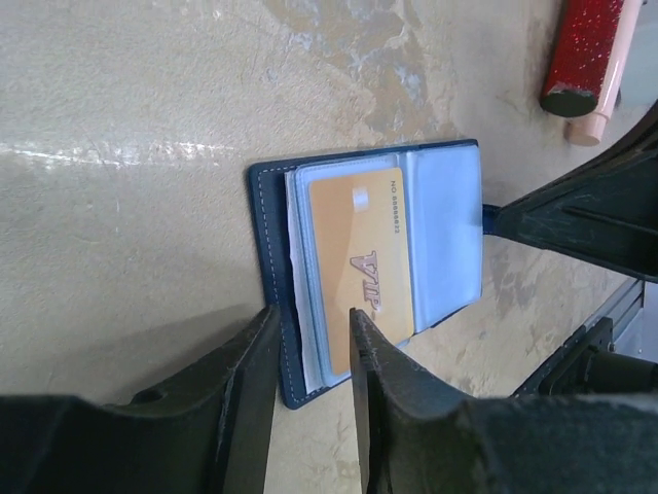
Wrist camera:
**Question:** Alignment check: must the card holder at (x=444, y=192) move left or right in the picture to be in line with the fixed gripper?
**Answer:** left

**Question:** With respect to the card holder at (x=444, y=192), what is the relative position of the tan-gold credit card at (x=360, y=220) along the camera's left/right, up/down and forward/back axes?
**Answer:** 4.8 cm left, 1.8 cm down and 4.2 cm back

